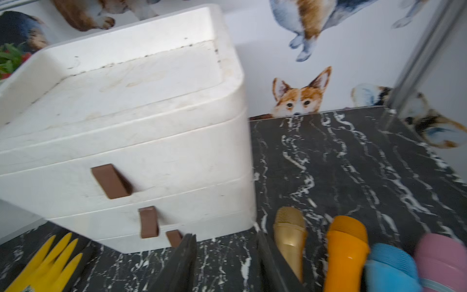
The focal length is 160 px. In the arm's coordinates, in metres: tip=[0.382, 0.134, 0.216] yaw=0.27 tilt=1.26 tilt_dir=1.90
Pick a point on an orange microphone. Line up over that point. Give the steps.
Orange microphone: pixel (347, 236)
Going straight down, the gripper lands: below the image
Gap right in the image ≈ 0.135 m
Gap up in the image ≈ 0.051 m
Image right, in the arm's axes = (cos(yaw), sin(yaw)) = (cos(0.27), sin(0.27)) = (0.964, 0.267)
Image up, in the arm's axes = (-sin(yaw), cos(yaw)) = (-0.267, 0.964)
Move = gap right × image right + gap up × image up = 0.135 × (0.964, 0.267) + 0.051 × (-0.267, 0.964) = (0.117, 0.085) m
Goal = tip + move = (0.382, 0.134) + (0.117, 0.085) = (0.499, 0.219) m
Length of the move = √(0.117² + 0.085²) = 0.145 m
Lined up to begin with (within 0.02 m)? 0.145 ≥ 0.02, so no
